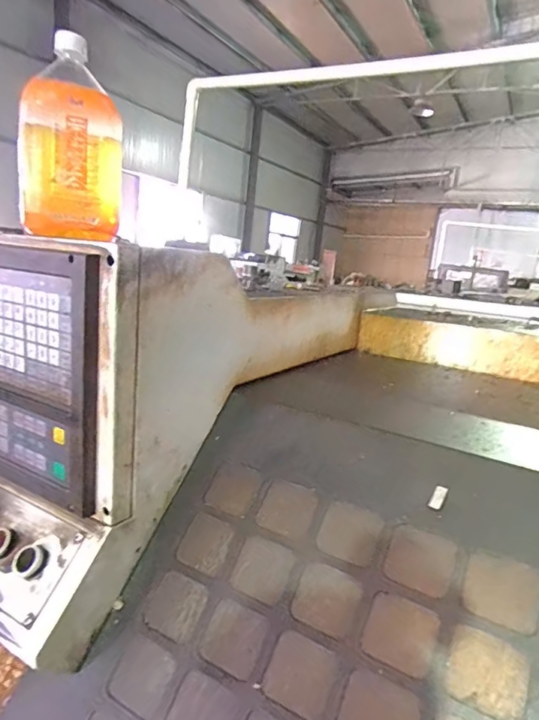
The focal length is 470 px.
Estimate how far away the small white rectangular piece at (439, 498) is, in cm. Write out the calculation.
Endpoints: (443, 486), (432, 510)
Real size ≈ 2.5 cm
Size in pixels = √((443 − 432)² + (510 − 486)²) = 26 px
Depth = focal length × real size ÷ size in pixels = 470 × 2.5 ÷ 26 = 45.2 cm
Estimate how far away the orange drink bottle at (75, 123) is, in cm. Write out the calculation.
Endpoints: (69, 30), (67, 238)
Real size ≈ 21.5 cm
Size in pixels = √((69 − 67)² + (238 − 30)²) = 208 px
Depth = focal length × real size ÷ size in pixels = 470 × 21.5 ÷ 208 = 48.6 cm
